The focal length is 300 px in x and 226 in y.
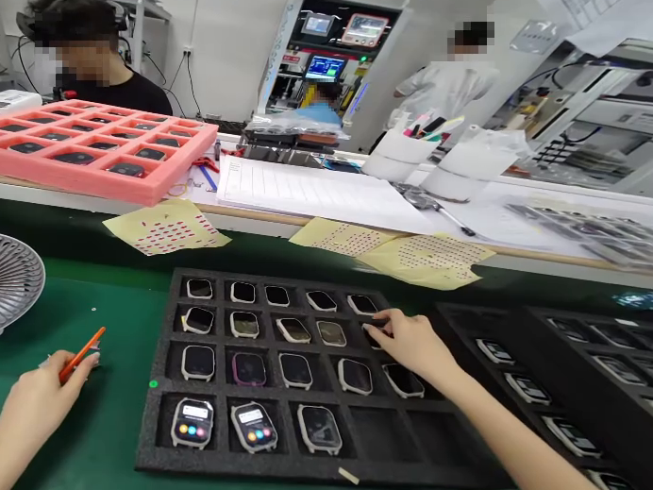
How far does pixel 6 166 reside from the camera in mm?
232

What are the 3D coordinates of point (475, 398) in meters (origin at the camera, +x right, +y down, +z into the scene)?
(0.138, 0.207, 0.400)

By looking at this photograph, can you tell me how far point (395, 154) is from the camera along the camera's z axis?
0.623 meters

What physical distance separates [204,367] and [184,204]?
0.852 feet

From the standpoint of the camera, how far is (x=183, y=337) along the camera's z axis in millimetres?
355

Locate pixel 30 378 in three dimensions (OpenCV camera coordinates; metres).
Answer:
(-0.285, 0.185, 0.224)

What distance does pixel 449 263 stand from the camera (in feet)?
1.778

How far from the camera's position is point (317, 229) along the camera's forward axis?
1.390 ft

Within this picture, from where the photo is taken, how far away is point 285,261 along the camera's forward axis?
90.1 centimetres

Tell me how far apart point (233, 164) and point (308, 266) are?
545mm

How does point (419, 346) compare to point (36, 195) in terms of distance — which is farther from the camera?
point (419, 346)

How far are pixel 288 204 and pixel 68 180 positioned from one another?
27.8cm

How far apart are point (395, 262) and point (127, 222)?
398 millimetres

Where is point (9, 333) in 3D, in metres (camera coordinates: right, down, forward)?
(-0.417, 0.169, 0.292)

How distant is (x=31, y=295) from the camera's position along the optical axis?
27.7 centimetres

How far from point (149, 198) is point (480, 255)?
18.19 inches

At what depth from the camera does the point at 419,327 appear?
47.4 centimetres

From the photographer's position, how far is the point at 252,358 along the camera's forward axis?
0.377m

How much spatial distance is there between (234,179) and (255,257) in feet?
1.484
